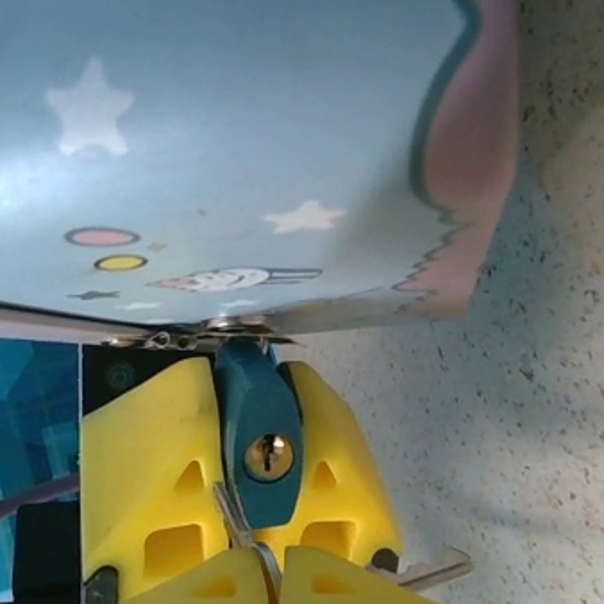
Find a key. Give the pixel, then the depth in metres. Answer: (238,522), 0.115 metres
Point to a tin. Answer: (102,90)
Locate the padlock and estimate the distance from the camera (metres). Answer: (267,422), 0.110 metres
